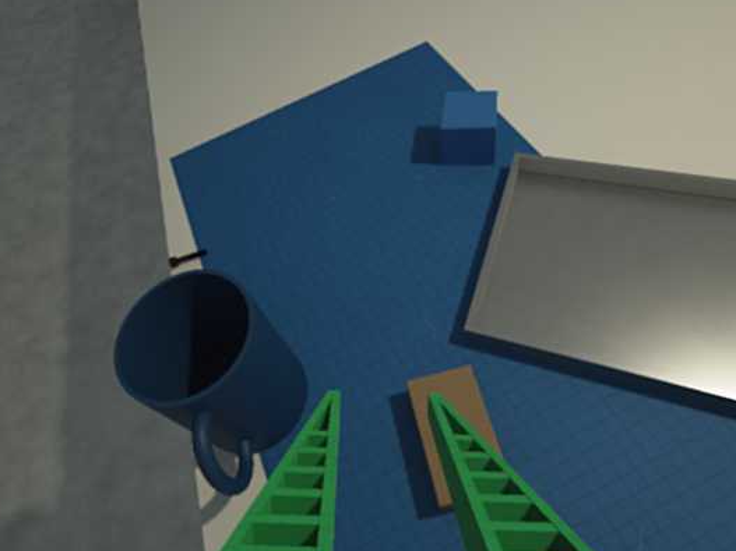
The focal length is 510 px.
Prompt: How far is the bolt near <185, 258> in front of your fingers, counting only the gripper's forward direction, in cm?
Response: 32.7 centimetres

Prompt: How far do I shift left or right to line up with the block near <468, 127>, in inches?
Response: 3.5 inches right

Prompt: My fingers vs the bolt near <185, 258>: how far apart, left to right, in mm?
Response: 160 millimetres left

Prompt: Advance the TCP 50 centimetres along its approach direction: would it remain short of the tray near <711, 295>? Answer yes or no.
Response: no

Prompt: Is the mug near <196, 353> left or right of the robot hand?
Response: left

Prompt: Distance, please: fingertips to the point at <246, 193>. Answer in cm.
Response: 39.5 centimetres

